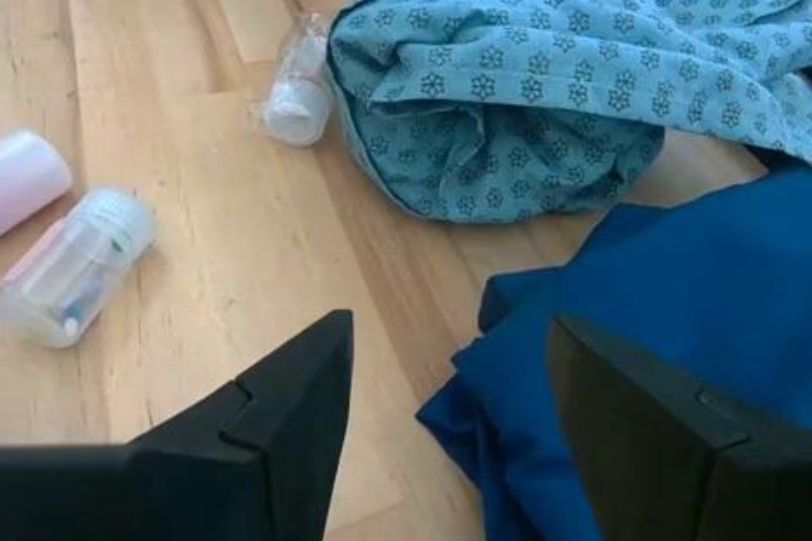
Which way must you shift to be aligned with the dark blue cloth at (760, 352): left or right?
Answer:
right
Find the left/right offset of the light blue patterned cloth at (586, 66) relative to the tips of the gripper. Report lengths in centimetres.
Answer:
5.8cm to the right
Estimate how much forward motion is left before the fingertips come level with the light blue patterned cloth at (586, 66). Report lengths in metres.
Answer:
about 0.132m
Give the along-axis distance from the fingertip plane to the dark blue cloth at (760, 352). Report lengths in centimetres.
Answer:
about 7.8cm
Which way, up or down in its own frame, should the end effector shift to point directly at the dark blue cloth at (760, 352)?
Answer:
down
